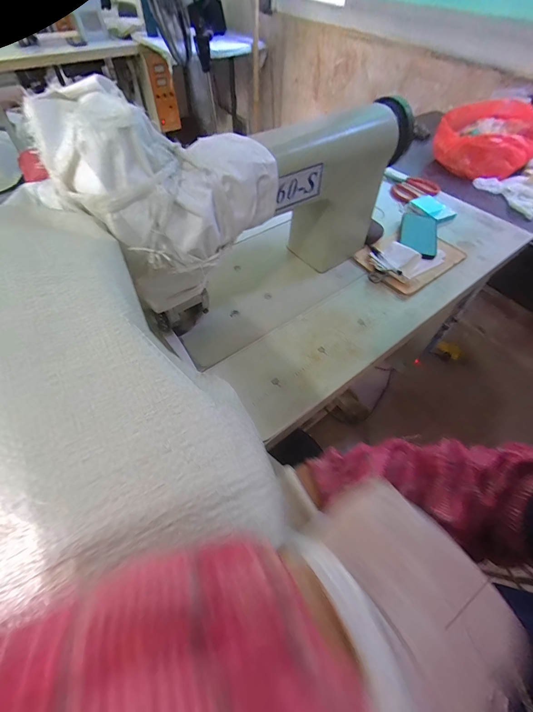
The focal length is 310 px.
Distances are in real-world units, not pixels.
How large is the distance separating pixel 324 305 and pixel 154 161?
0.347 metres

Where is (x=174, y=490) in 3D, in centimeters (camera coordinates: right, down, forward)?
(-4.5, 6.5, 14.9)

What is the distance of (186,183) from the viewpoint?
34.1 centimetres

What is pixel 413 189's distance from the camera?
2.692 ft

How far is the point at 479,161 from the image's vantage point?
97.1cm

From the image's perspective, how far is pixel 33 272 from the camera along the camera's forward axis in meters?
0.213

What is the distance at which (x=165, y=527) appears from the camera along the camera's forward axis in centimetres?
13.8

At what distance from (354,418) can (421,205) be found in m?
0.762

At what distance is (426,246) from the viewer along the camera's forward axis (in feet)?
2.154

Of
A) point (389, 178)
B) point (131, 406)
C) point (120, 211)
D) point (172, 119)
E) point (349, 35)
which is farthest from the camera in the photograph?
point (172, 119)

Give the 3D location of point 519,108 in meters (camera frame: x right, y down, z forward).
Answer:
(0.691, -0.675, 0.841)

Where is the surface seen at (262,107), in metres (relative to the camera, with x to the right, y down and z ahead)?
(-0.024, -1.535, 1.901)

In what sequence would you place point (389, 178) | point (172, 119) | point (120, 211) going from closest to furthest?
point (120, 211)
point (389, 178)
point (172, 119)

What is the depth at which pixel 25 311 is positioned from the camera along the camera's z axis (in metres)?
0.186

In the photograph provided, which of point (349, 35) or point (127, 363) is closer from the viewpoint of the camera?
point (127, 363)

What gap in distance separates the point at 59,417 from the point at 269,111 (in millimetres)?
2324

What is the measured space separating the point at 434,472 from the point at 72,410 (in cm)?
29.2

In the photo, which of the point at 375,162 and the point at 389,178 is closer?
the point at 375,162

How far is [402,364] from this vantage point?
97.2 cm

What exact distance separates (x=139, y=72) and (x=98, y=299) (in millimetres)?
2323

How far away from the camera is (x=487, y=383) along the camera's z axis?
139.6cm

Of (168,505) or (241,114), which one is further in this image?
(241,114)

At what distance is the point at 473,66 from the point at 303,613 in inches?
60.01
